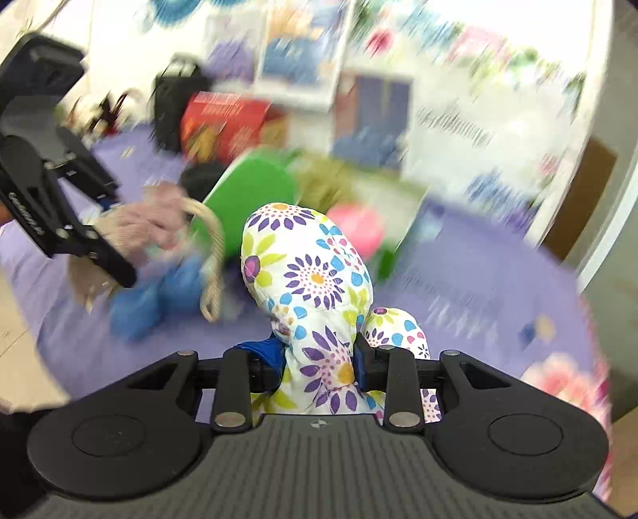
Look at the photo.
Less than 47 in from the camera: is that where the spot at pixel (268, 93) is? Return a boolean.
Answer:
True
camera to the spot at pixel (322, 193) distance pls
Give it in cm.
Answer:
41.2 cm.
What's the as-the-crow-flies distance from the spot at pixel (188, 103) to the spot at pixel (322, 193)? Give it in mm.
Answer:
495 mm.
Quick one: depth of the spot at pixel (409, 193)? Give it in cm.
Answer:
53.6 cm.
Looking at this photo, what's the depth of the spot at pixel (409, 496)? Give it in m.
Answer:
0.036 m.
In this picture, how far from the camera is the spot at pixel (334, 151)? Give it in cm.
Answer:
66.0 cm.
